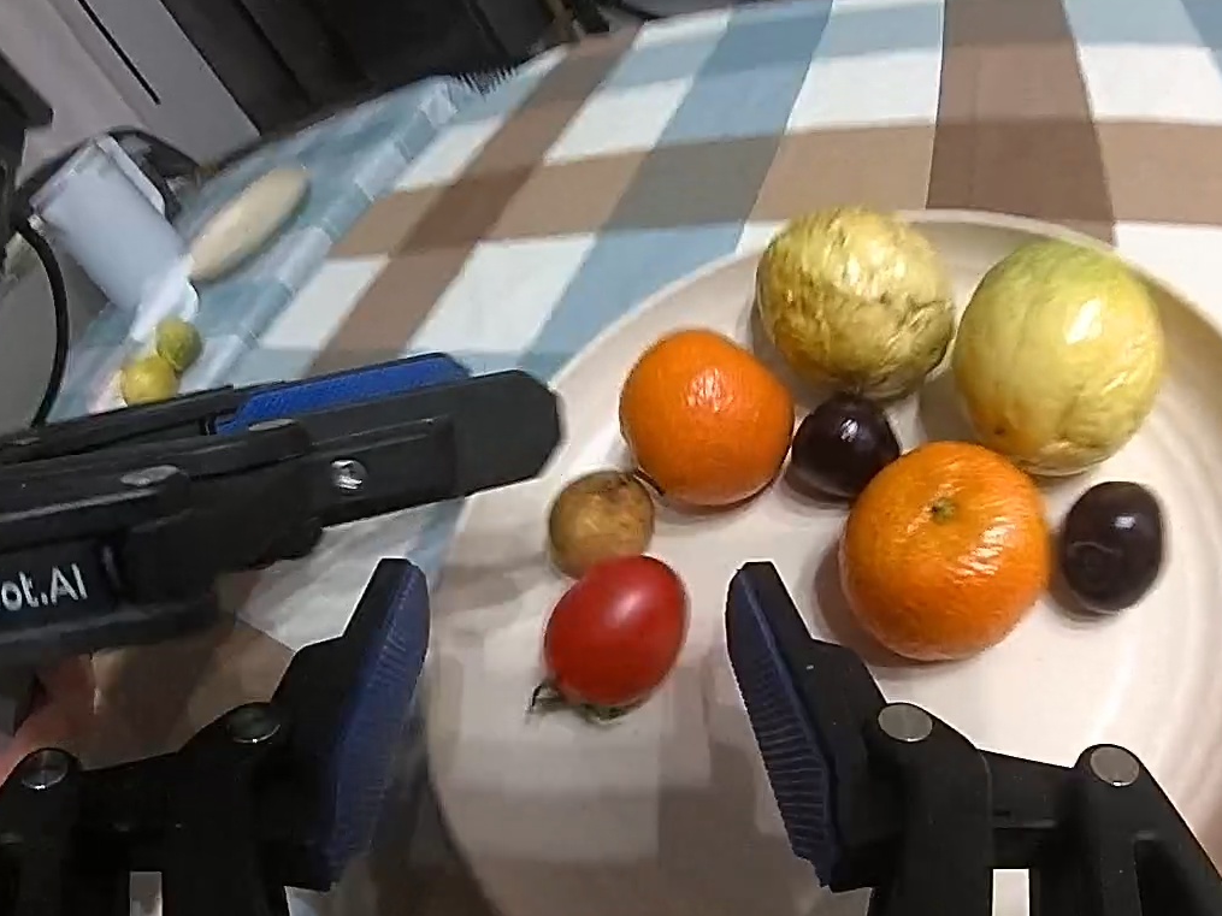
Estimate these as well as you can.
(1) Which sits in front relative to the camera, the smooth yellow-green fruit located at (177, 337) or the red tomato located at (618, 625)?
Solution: From the camera's viewpoint, the closer of the smooth yellow-green fruit located at (177, 337) and the red tomato located at (618, 625) is the red tomato.
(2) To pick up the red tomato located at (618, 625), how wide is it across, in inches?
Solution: In reality, the red tomato located at (618, 625) is 1.3 inches wide.
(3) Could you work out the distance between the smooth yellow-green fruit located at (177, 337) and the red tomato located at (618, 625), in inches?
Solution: The 3D distance between the smooth yellow-green fruit located at (177, 337) and the red tomato located at (618, 625) comes to 25.1 inches.
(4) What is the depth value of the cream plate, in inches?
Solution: Relative to the camera, the cream plate sits at a depth of 5.2 inches.
